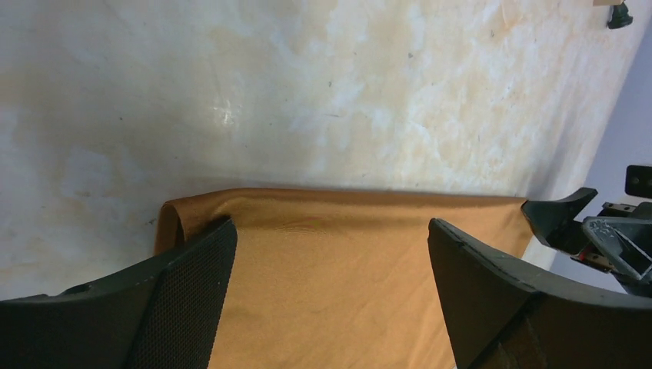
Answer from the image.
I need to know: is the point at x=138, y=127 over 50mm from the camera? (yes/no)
Yes
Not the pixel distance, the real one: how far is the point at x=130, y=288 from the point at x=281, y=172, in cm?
9.6cm
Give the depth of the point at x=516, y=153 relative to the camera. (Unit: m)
0.362m
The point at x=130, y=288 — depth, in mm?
74mm
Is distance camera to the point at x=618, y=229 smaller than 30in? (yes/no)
Yes
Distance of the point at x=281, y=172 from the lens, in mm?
163mm
